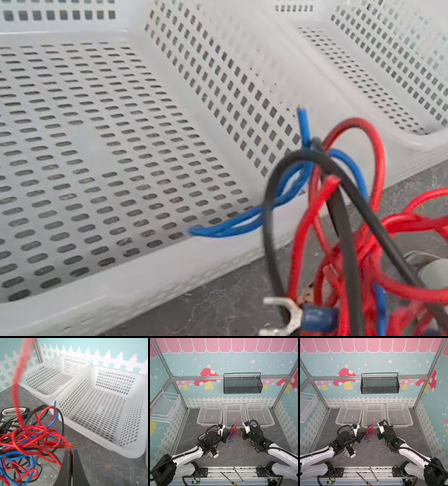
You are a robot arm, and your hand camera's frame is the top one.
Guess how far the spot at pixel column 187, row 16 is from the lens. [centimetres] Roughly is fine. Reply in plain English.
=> From the lens, the spot at pixel column 187, row 16 is about 46 centimetres away.
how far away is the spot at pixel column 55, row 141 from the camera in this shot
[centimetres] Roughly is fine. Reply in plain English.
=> The camera is separated from the spot at pixel column 55, row 141 by 40 centimetres.
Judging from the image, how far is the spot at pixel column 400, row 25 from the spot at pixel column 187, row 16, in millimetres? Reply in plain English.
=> The spot at pixel column 400, row 25 and the spot at pixel column 187, row 16 are 276 millimetres apart.
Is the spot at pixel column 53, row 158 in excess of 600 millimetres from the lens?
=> No
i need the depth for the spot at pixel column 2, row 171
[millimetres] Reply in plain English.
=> In this image, the depth of the spot at pixel column 2, row 171 is roughly 367 millimetres.
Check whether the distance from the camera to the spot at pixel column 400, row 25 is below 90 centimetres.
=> Yes
